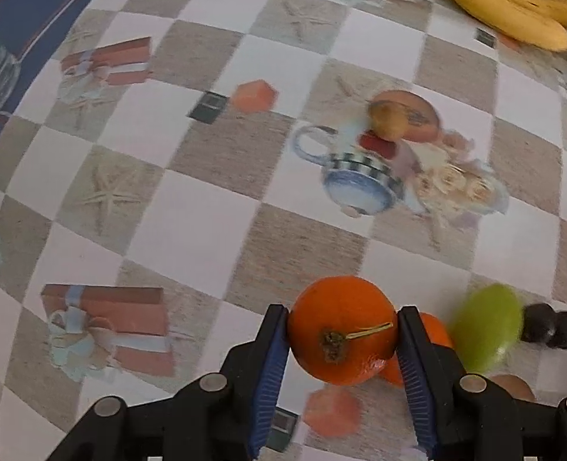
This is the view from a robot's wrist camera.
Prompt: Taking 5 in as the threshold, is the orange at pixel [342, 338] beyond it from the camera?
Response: No

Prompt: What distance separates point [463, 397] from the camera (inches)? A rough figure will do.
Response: 3 in

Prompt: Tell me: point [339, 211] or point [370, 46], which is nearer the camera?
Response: Point [339, 211]

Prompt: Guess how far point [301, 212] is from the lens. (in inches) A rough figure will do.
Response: 8 in

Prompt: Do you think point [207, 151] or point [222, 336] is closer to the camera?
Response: Point [222, 336]

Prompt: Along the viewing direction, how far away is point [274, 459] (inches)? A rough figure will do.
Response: 7 in

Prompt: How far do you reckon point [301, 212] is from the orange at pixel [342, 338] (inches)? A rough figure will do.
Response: 5 in

